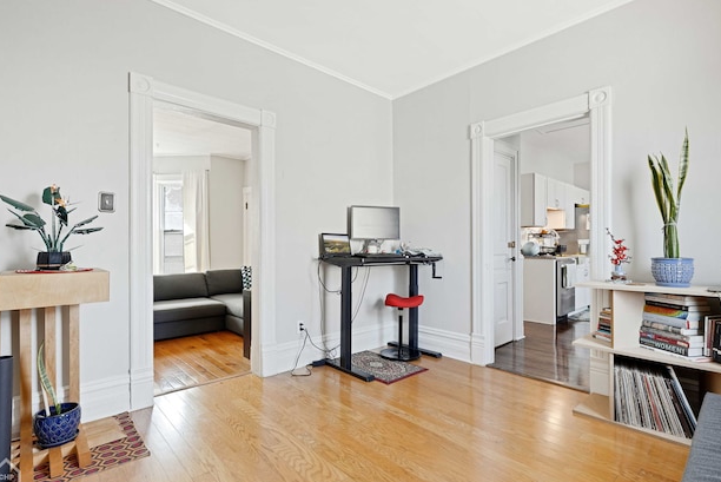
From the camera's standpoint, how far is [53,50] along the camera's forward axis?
233cm

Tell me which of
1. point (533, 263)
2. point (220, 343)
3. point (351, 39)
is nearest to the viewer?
point (351, 39)

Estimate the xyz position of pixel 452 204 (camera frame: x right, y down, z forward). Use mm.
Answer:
(928, -366, 3809)

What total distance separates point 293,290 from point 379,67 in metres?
2.31

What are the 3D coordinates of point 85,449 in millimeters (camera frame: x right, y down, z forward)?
(-1422, 1078, 1966)

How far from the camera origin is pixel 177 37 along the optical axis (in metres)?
2.81

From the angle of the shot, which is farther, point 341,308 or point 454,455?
point 341,308

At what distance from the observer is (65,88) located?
2368 mm

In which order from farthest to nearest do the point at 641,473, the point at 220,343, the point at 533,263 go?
the point at 533,263
the point at 220,343
the point at 641,473

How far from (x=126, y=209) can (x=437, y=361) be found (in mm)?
2931

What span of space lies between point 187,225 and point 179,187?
674 millimetres

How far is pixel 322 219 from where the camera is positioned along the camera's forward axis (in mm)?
3707

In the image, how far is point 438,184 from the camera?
3931 millimetres

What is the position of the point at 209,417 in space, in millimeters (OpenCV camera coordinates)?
(-987, 1153, 2480)

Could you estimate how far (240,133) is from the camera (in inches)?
205

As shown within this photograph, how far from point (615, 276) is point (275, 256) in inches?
102

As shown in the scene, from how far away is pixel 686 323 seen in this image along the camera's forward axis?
221cm

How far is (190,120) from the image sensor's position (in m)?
4.71

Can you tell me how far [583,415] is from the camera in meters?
2.48

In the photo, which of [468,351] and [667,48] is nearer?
[667,48]

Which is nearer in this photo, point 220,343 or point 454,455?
point 454,455

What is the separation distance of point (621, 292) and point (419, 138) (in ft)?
7.96

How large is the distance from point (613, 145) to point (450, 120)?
1.50 m
